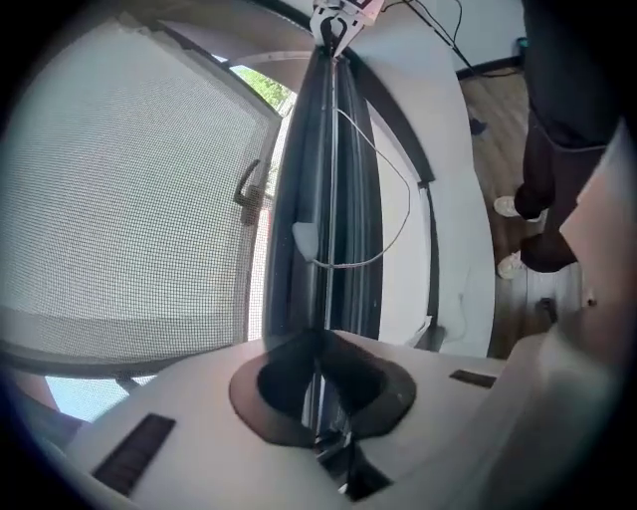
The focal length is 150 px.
Measure the straight-line distance from the point at (253, 246) to the point at (446, 217). Use inches.
=> 39.1
Depth to the point at (250, 144), please. Use inches.
=> 15.3
So how far away from us is the point at (241, 267) in this picture, in inches?
=> 14.1
Estimate the camera's range to the point at (250, 162). Use inches.
=> 15.5
What is the depth value of the point at (253, 246), in inches?
=> 14.5
